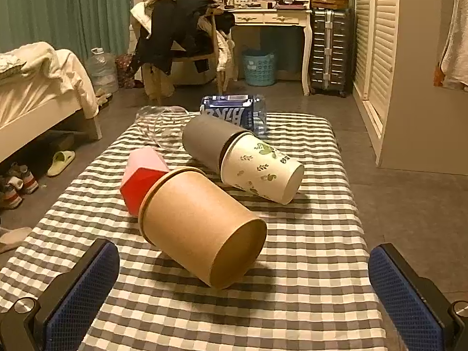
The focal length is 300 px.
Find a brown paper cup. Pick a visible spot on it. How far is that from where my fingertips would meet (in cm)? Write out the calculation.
Where the fingertips would meet: pixel (248, 238), depth ≈ 12.9 cm
Brown paper cup: pixel (187, 217), depth ≈ 23.2 cm
Ahead = object depth - fingertip depth = 23.2 - 12.9 = 10.3 cm
Right of the fingertips ≈ -4.8 cm
Down from the fingertips ≈ 1.2 cm
Straight-line distance = √(ahead² + right² + down²) = √(10.3² + (-4.8)² + 1.2²) = 11.4 cm
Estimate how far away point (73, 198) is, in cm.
36.5
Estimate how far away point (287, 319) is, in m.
0.22
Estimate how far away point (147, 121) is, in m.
0.59
